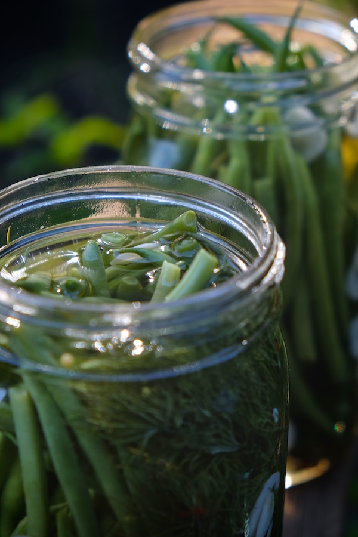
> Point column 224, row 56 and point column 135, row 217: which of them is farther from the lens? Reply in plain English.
point column 224, row 56
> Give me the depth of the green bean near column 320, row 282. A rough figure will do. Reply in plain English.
I'd estimate 17 in.
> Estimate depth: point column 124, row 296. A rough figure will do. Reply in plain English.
The camera is 12 in from point column 124, row 296.
